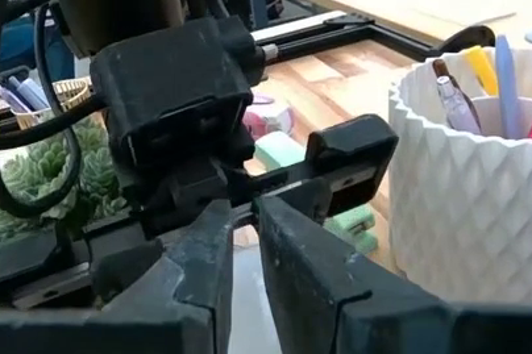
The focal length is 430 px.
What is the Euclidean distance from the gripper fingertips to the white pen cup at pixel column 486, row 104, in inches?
Around 8.3 in.
